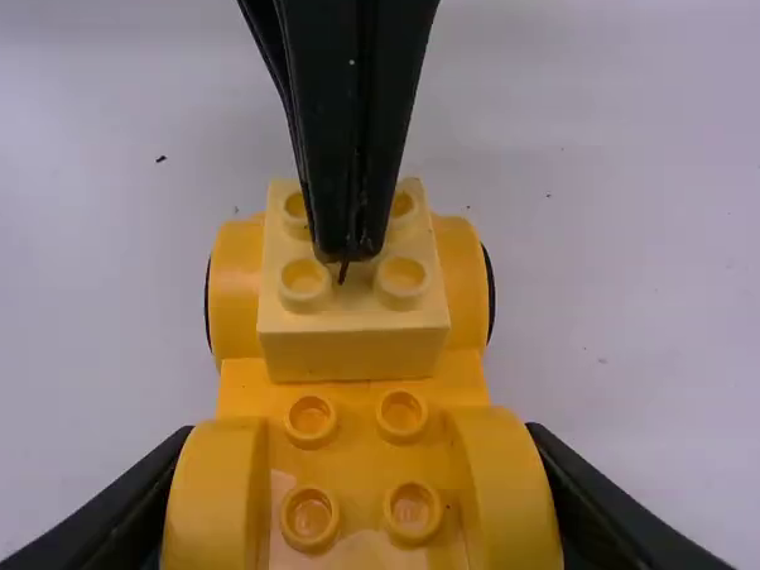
- jaw tip to the pale block at pixel column 352, row 359 distance: 2 centimeters
